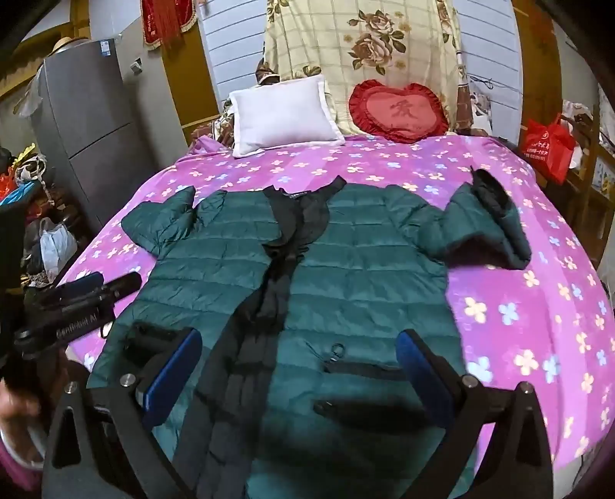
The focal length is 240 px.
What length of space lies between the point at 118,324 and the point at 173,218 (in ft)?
0.739

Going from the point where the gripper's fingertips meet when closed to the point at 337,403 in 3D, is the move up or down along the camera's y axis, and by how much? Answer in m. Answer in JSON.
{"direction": "down", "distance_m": 0.088}

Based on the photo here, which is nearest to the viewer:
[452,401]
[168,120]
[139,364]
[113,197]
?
[452,401]

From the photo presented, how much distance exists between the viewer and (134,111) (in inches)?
47.67

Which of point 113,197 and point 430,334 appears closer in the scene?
point 430,334

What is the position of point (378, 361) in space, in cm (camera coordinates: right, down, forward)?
(7.8, 9.5, 20.2)

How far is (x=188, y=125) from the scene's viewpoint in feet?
4.112

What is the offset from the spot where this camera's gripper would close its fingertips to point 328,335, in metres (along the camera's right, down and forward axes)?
(0.031, 0.039, 0.103)

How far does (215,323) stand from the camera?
0.256 meters

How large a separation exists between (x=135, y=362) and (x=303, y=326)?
0.219m

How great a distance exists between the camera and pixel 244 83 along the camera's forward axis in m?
1.025

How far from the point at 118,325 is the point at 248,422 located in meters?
0.248

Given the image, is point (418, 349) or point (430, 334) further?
point (430, 334)

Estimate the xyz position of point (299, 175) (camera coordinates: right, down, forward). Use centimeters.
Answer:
(0.6, -22.6, 58.8)

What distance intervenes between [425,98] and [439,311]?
1066mm

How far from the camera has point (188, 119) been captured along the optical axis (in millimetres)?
1221

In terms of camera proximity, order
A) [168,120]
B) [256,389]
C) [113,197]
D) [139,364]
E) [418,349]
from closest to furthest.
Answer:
[418,349] < [256,389] < [139,364] < [113,197] < [168,120]

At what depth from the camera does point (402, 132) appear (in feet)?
2.663

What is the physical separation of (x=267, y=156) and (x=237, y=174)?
0.148 meters

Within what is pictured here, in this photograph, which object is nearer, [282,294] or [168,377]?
[168,377]

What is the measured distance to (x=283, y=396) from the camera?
188 millimetres

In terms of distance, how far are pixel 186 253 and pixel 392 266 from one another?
320 mm

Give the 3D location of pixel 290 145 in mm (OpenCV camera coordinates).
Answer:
(-24, -437, 802)

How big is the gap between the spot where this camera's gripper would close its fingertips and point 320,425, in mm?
109

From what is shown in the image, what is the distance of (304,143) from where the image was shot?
799mm

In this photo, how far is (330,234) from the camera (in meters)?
0.360

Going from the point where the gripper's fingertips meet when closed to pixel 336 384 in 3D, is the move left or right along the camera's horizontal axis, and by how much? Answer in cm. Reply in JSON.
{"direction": "right", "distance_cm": 3.5}
